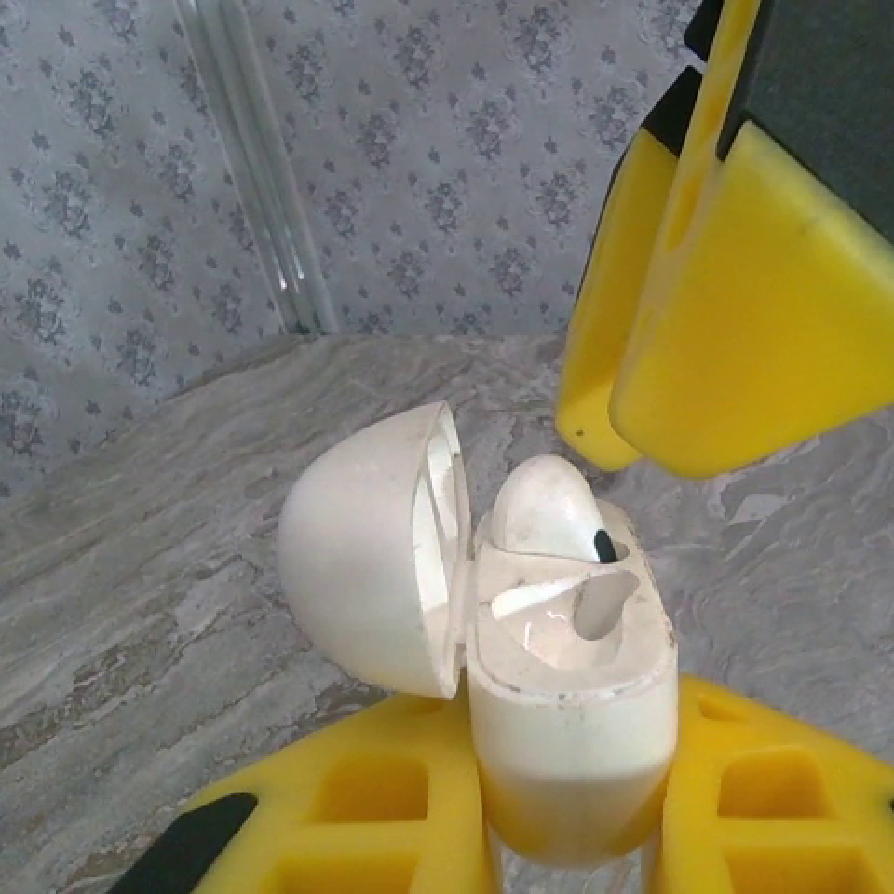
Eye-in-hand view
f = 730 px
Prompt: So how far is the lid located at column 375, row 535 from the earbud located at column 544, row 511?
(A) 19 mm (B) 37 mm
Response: (A)

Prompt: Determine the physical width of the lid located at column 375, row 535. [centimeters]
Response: 1.7 cm

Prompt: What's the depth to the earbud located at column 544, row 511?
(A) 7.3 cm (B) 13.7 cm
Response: (A)

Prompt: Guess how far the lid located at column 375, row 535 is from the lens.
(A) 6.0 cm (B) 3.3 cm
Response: (A)

